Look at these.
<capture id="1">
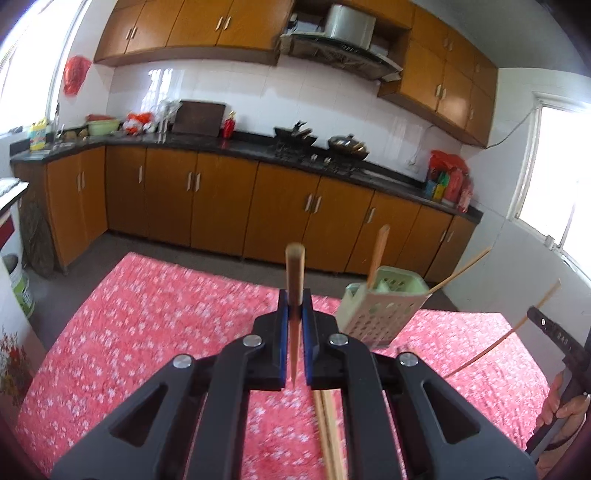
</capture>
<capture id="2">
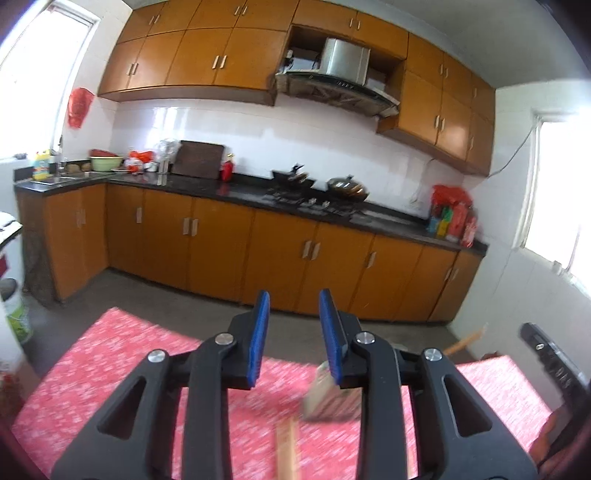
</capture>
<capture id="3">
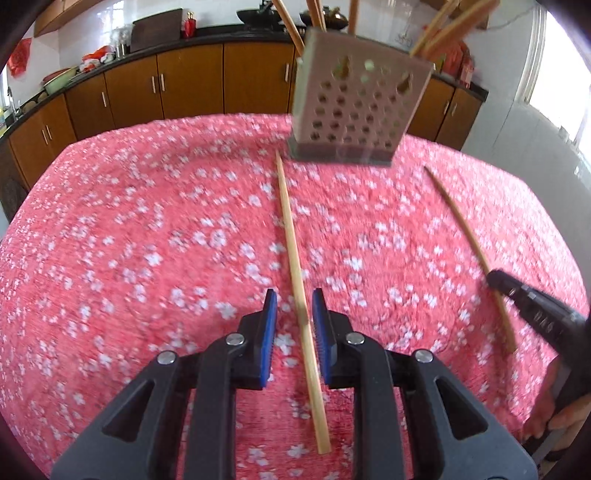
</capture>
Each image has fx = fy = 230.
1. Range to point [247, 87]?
Approx. 1.01 m.
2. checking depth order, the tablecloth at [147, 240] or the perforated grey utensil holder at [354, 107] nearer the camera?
The tablecloth.
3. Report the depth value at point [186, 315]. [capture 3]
Approx. 0.12 m.
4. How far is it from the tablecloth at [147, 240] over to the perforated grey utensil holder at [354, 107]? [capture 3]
Approx. 0.21 m.
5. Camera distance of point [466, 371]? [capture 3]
Approx. 0.11 m.
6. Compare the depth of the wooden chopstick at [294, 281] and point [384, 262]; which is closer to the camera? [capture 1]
The wooden chopstick at [294, 281].
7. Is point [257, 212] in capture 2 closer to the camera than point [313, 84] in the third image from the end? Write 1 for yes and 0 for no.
1
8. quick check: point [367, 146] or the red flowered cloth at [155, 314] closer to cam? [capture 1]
The red flowered cloth at [155, 314].
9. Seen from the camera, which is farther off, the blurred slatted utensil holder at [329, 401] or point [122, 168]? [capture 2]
Point [122, 168].
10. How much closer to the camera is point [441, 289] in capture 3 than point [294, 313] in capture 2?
1.40 m.
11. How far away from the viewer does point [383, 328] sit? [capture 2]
Approx. 1.56 m.
